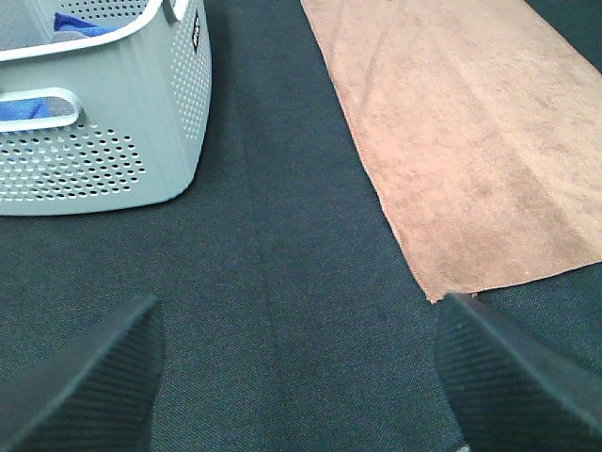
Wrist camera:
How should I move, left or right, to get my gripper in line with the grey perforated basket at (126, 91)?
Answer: Left
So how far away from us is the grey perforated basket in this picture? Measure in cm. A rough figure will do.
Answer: About 37 cm
